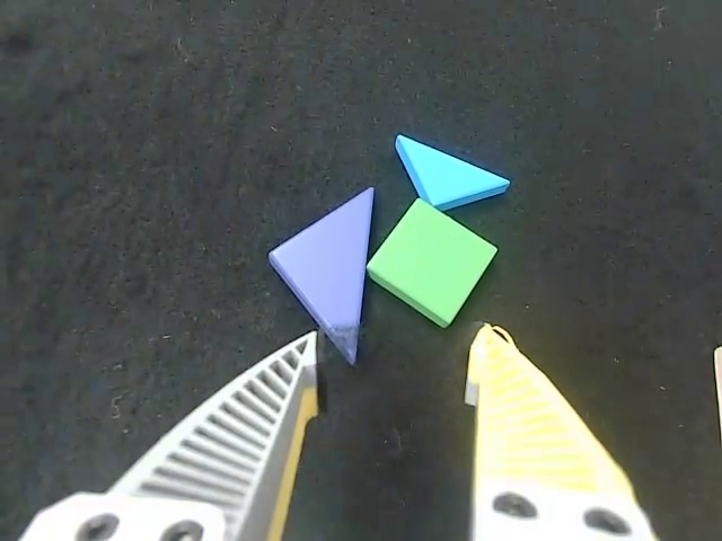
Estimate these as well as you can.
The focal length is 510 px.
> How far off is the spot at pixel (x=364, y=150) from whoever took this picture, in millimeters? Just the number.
206
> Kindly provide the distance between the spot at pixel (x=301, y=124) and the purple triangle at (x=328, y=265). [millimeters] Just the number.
67
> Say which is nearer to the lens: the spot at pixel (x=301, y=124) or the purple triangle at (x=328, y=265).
purple triangle at (x=328, y=265)
